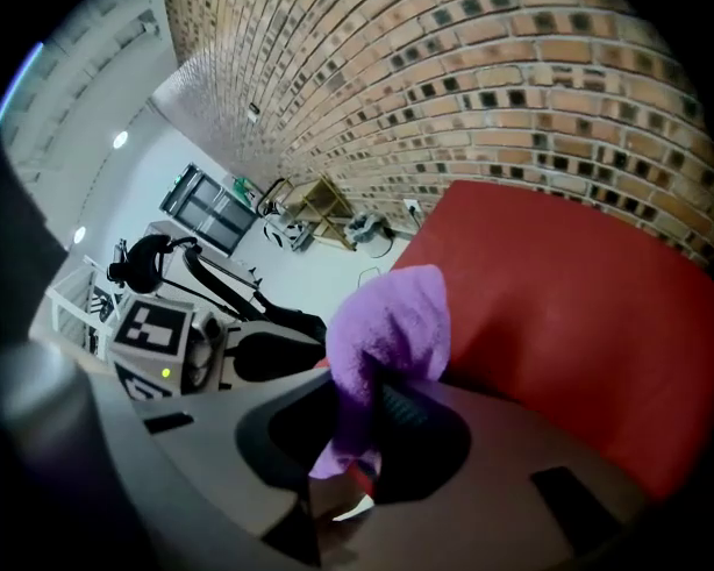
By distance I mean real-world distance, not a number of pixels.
* **straight-line distance point (245, 223) to point (412, 131):** 19 ft
* **viewer distance to point (245, 223):** 16 ft
* **point (208, 212) depth value:** 13 ft
* **line length point (335, 122) to point (208, 212):** 19 ft
